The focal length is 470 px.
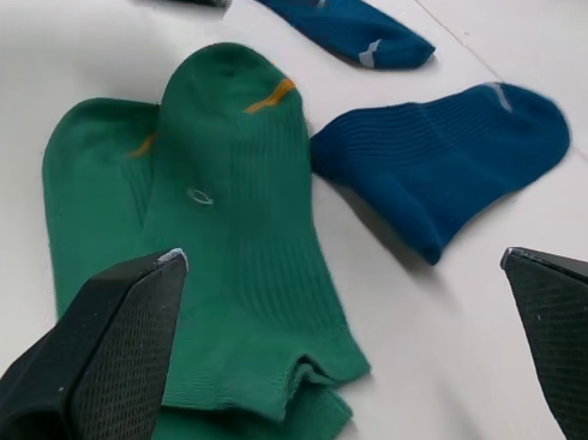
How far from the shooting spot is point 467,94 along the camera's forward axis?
299 millimetres

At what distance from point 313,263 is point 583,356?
13.8 cm

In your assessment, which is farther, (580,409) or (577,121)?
(577,121)

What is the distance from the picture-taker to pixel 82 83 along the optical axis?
28.0 cm

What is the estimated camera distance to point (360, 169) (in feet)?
0.750

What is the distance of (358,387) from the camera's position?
0.583ft

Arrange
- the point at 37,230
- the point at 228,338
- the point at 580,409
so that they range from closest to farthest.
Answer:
the point at 580,409 < the point at 228,338 < the point at 37,230

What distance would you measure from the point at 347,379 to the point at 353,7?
0.296m

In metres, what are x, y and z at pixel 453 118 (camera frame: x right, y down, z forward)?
(0.098, -0.063, 0.284)

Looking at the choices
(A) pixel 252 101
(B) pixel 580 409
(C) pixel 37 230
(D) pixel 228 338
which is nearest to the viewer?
(B) pixel 580 409

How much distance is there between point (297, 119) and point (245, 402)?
158mm

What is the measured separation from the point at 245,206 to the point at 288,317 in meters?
0.059

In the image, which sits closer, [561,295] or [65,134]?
[561,295]

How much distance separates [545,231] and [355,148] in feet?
0.361

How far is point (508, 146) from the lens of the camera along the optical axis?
0.273 meters

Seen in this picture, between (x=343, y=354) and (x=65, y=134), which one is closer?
(x=343, y=354)

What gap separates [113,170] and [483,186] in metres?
0.189

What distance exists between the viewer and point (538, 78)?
33.9 centimetres

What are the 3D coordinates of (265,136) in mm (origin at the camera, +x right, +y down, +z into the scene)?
(-15, -45, 251)

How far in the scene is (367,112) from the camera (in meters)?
0.252

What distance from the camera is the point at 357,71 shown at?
0.318m

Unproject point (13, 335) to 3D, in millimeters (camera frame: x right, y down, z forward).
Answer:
(-106, 44, 178)

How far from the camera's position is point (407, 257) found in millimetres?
220
